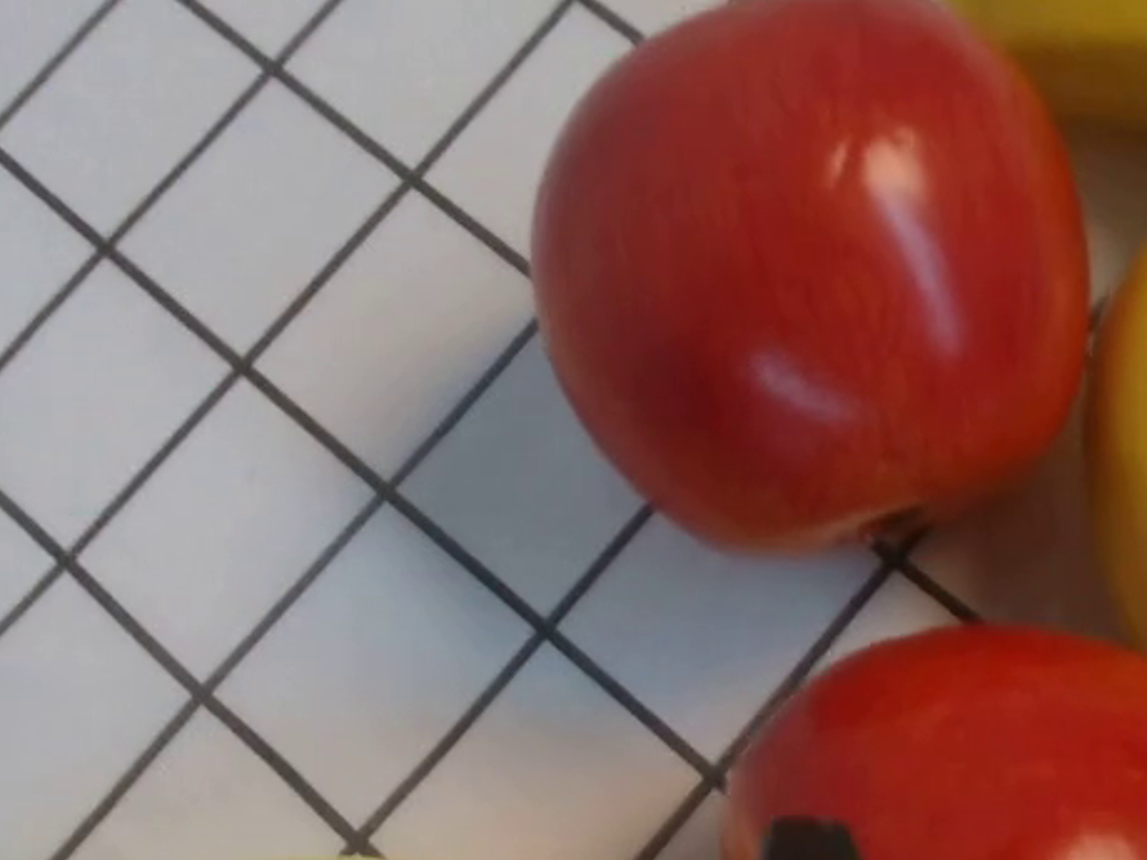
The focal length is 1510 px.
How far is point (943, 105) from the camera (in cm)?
20.0
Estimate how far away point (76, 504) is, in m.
0.29
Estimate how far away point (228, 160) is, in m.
0.30
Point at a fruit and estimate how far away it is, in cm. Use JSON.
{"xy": [814, 258], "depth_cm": 19.5}
